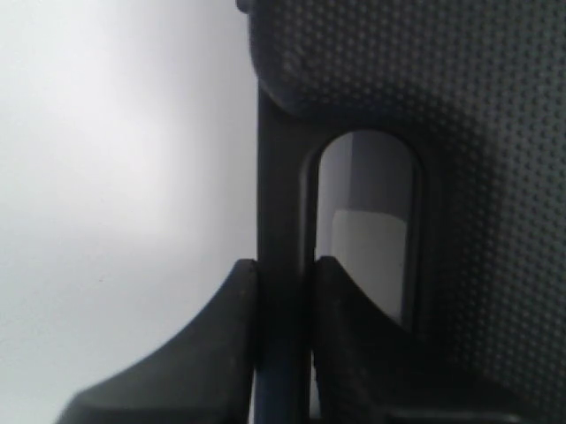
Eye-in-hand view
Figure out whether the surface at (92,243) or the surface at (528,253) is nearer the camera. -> The surface at (528,253)
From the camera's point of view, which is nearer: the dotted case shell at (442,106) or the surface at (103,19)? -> The dotted case shell at (442,106)
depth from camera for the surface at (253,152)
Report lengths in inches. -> Roughly 5.6 inches
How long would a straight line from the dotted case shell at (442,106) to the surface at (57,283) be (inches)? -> Roughly 5.9 inches
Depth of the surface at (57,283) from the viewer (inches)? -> Roughly 6.5 inches
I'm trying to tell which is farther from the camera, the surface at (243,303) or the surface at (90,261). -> The surface at (90,261)
